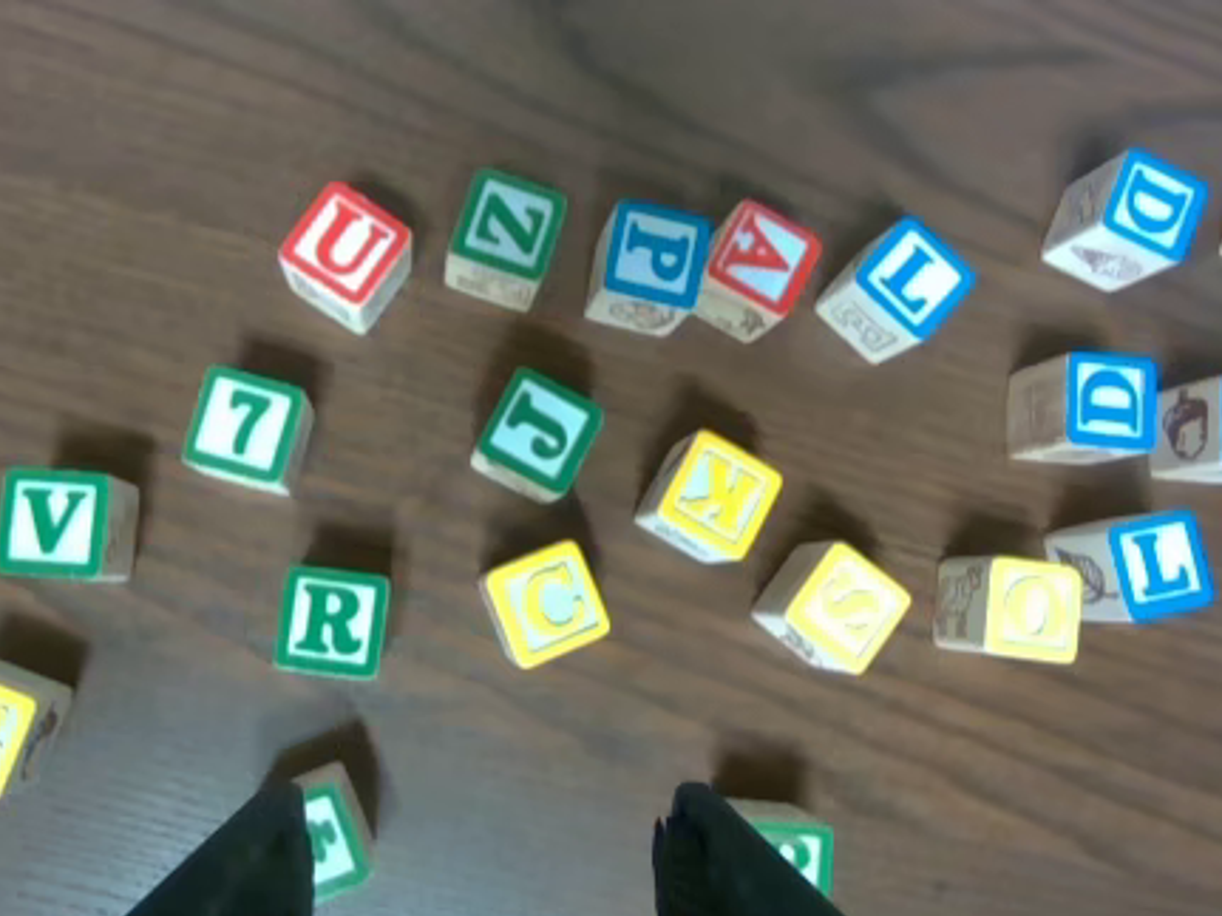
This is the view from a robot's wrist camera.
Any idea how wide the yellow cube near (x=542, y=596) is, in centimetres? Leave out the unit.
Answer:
3.1
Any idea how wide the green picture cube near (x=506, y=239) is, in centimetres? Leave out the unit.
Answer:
2.9
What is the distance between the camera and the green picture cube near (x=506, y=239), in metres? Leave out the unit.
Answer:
0.280
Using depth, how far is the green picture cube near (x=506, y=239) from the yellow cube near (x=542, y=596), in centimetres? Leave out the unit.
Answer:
10.8
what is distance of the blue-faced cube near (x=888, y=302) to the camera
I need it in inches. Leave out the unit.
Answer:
11.3
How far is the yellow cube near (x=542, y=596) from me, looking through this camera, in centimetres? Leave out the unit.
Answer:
27.0
